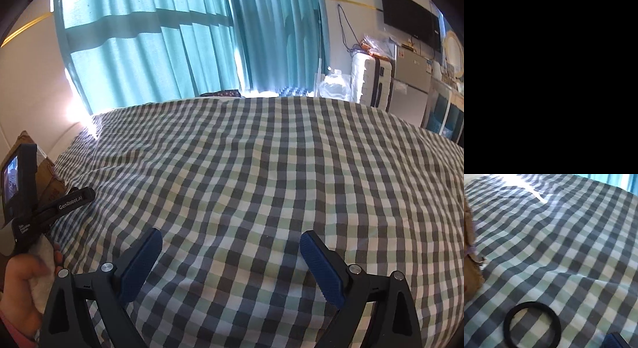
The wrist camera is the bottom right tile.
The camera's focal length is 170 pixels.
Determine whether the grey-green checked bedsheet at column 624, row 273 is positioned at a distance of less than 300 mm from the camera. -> yes
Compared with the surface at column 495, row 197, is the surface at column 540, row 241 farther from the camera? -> no
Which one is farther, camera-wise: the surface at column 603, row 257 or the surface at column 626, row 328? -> surface at column 603, row 257
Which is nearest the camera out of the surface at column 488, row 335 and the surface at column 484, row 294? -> surface at column 488, row 335
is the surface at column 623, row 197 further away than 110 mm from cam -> yes
